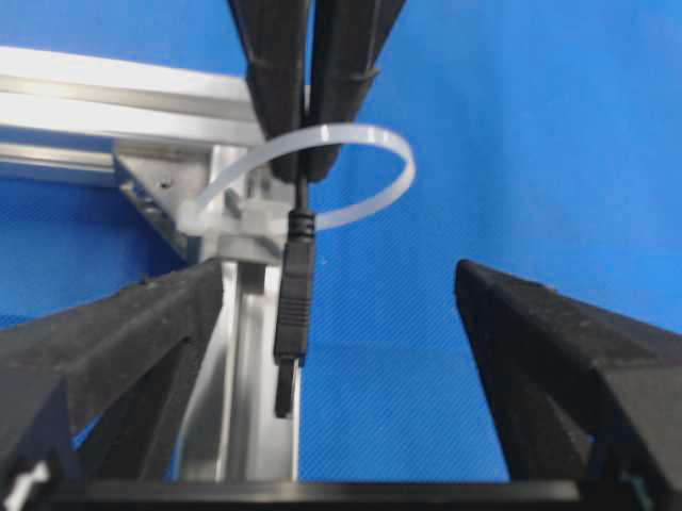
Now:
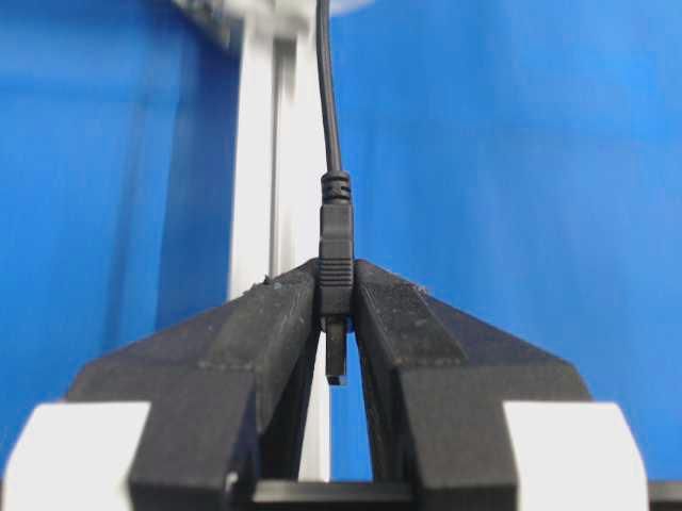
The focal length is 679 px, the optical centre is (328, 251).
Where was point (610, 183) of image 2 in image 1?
hidden
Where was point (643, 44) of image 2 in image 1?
out of view
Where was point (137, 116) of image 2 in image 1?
hidden
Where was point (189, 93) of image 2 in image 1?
hidden
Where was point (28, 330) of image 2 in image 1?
out of view
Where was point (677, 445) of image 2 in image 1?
out of view
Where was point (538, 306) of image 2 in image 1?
out of view
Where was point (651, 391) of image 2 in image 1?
out of view
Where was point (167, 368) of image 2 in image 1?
on the gripper
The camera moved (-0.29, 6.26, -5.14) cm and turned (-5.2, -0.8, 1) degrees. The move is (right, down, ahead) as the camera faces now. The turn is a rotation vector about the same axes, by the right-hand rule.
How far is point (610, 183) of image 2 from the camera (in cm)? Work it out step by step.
Same point in image 1: hidden, so can't triangulate
Depth by eye ≈ 26.1 cm
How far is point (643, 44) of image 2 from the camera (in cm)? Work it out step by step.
Same point in image 1: out of view, so can't triangulate
Depth by eye ≈ 30.1 cm
